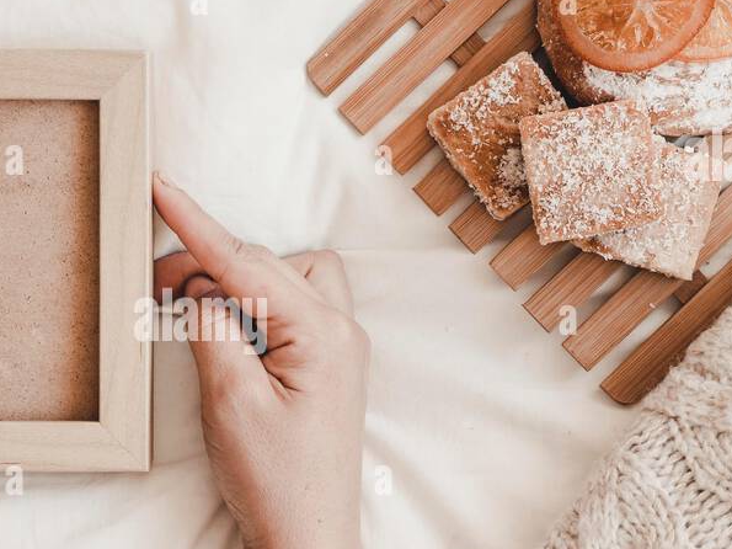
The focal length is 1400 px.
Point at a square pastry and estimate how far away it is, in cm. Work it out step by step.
Location: (493, 131)
Edges: (479, 198), (519, 52)
Span in the image = √((519 - 479)² + (198 - 52)²) = 151 px
True span ≈ 6.0 cm
Distance from the camera = focal length × true span / span in the image = 1400 × 6.0 / 151 = 55.6 cm
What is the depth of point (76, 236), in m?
0.54
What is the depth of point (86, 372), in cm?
54.0
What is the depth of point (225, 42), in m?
0.57
